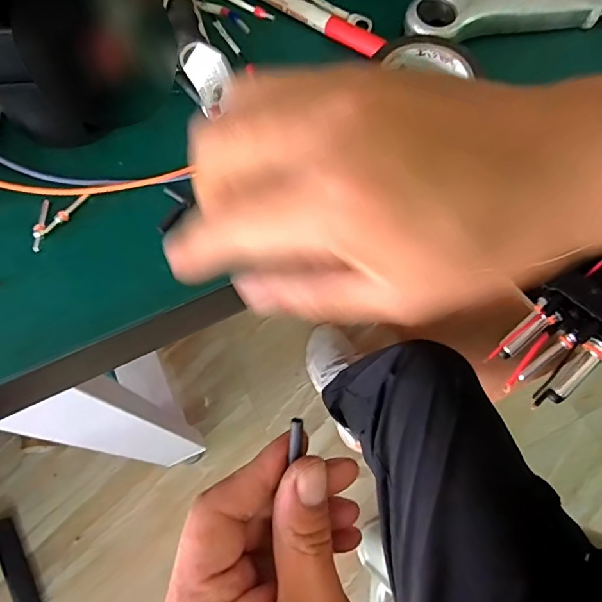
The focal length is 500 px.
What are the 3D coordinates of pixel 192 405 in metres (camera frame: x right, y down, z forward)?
(-0.218, 0.213, 1.015)

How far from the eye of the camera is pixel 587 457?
1.020 metres

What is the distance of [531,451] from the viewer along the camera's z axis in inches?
41.55

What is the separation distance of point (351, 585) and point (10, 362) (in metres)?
0.893

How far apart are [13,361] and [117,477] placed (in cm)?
86.2

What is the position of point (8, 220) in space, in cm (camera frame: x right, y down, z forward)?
(-15.0, -4.1, 25.8)

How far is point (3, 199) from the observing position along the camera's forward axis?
0.856 ft

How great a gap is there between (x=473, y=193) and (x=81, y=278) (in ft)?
0.646

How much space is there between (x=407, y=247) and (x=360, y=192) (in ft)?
0.063

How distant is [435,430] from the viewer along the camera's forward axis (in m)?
0.492

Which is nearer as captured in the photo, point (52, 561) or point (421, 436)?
point (421, 436)

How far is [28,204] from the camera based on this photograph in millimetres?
260

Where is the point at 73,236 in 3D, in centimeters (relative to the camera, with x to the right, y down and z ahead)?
(-11.5, -3.3, 25.5)

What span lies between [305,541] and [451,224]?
124mm

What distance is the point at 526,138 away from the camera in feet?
0.448

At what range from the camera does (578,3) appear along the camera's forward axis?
29.0cm

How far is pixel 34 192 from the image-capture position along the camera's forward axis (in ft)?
0.853

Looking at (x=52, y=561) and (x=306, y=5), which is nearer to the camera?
(x=306, y=5)

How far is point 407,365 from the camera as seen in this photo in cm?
54.0

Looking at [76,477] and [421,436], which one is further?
[76,477]

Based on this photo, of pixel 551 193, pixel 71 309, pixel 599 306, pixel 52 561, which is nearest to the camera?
pixel 551 193

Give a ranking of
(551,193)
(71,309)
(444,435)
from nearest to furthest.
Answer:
(551,193) → (71,309) → (444,435)

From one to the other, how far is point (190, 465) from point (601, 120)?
3.248 ft
